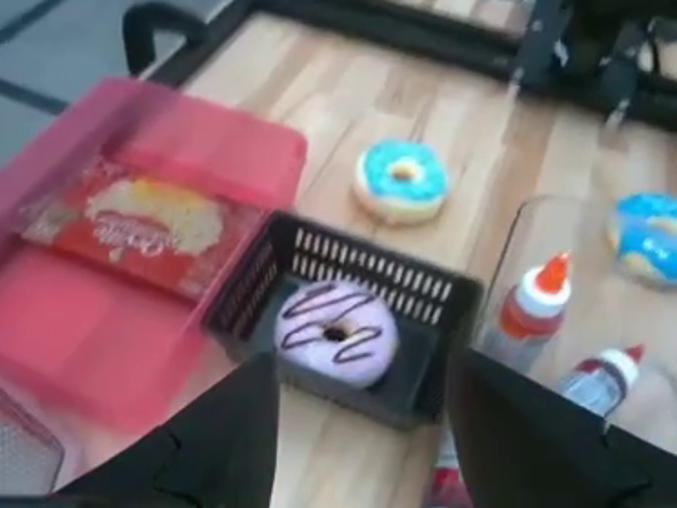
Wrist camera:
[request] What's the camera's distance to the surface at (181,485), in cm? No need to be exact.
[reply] 6
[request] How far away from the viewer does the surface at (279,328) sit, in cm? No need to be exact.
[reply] 40
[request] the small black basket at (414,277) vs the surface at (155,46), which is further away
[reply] surface at (155,46)
